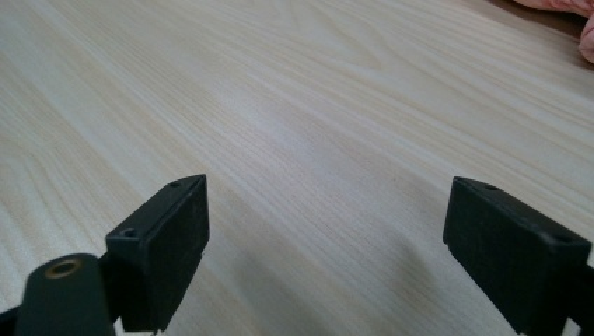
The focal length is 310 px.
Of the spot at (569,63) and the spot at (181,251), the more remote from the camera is the spot at (569,63).
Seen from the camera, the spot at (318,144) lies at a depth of 14.1 cm.
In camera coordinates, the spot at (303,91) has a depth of 15.8 cm.
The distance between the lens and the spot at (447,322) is 10.3 cm.
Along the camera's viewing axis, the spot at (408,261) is 11.4 cm out.
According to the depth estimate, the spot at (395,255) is 11.5 cm from the camera.
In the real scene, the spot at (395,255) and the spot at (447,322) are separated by 2.7 cm, point to point.
